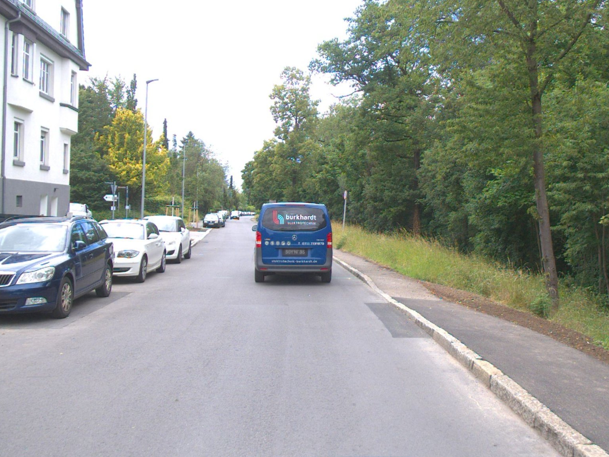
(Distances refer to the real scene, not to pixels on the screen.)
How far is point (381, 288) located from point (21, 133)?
21690 millimetres

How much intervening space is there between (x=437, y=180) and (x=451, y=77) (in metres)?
17.0

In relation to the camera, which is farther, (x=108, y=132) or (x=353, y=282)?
(x=108, y=132)

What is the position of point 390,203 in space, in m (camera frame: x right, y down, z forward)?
(6.41, -1.77, 47.23)

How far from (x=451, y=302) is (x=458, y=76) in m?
9.18

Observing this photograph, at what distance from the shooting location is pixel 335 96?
49050mm

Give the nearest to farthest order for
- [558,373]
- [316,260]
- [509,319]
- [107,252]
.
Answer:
[558,373] < [509,319] < [107,252] < [316,260]

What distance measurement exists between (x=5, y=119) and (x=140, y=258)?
1575 cm

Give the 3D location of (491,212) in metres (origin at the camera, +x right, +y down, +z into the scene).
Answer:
(8.35, -0.68, 28.02)

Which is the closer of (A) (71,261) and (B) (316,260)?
(A) (71,261)

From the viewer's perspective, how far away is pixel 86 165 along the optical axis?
51.4 meters

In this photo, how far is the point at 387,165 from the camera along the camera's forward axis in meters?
49.3

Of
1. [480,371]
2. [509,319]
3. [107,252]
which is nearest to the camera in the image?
[480,371]

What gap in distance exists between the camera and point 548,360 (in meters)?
6.49

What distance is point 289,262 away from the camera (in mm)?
14335

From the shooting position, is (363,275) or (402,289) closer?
(402,289)

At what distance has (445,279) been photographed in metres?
17.5

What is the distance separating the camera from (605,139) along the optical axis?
21.9 meters

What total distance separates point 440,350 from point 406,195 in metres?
38.4

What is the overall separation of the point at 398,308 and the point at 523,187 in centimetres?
1641

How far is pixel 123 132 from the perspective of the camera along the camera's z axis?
53.5 metres

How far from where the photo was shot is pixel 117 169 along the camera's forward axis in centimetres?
5081

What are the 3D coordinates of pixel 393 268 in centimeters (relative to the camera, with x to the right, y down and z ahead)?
(283, 121, 2006)
